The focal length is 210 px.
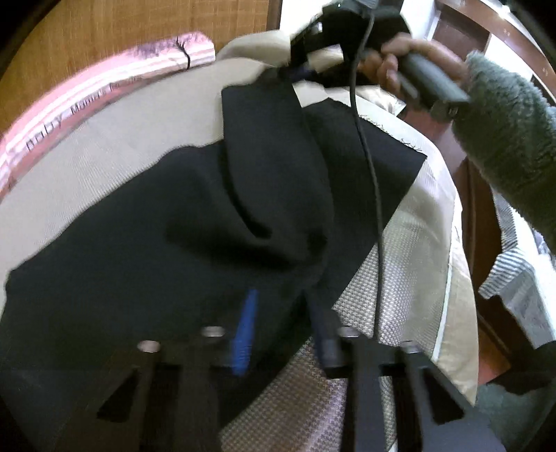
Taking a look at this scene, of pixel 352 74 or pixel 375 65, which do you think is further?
pixel 352 74

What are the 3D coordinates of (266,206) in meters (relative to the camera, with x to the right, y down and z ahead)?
(-0.010, -0.022, 0.162)

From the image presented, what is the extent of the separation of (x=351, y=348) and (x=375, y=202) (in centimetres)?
15.6

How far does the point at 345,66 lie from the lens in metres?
0.191

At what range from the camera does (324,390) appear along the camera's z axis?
0.334 ft

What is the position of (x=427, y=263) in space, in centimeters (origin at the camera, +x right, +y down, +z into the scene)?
(14.2, 2.7, 16.8)

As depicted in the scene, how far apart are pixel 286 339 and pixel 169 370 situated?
0.074 meters

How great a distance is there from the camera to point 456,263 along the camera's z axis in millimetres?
191

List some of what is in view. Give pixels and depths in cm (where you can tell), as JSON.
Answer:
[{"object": "black cable", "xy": [368, 156]}, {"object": "black pants", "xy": [146, 243], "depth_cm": 14.0}, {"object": "fuzzy grey sleeve", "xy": [504, 132]}, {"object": "pale woven bed cover", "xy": [104, 167], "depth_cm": 18.1}]

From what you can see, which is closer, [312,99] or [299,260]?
[299,260]

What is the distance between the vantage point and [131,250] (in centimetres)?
13.5

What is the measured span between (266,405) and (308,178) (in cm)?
17.5

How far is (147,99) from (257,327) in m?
0.404

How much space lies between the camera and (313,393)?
10.1 centimetres

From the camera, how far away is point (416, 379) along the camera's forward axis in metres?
0.047

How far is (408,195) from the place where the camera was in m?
0.210

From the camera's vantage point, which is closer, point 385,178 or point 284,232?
point 284,232

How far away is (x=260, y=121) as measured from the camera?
0.220 m
